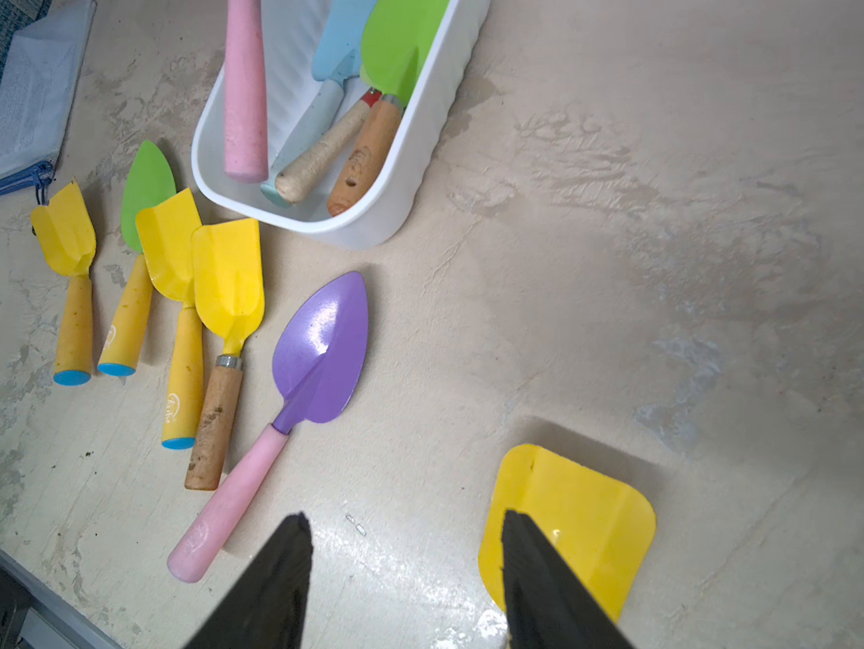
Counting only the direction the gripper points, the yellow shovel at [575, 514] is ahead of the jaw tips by 7.8 cm.
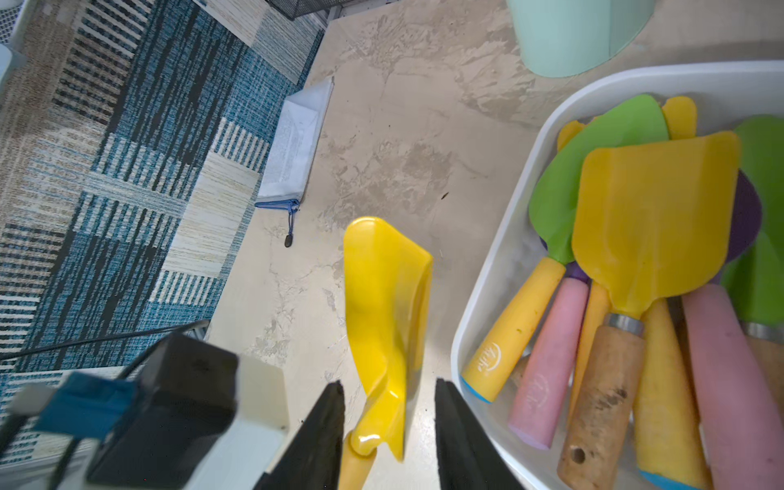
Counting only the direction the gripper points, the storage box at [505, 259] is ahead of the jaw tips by 12.6 cm.
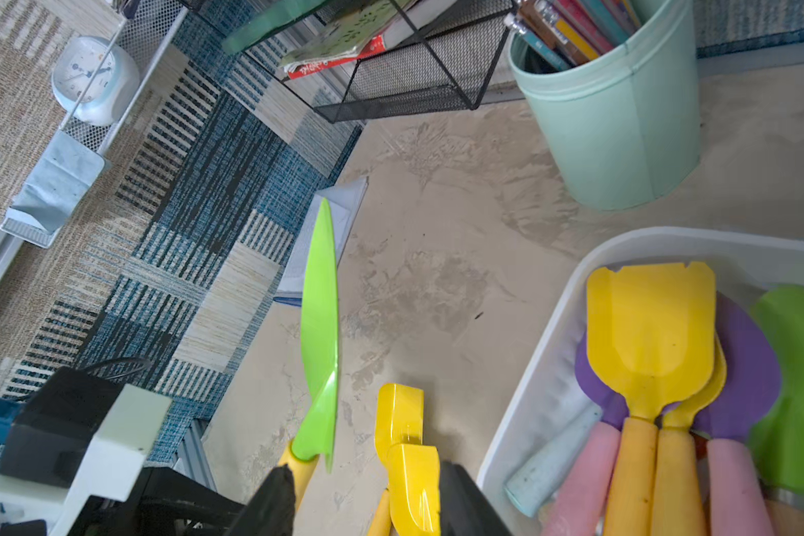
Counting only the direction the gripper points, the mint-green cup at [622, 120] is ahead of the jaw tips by 20.8 cm.
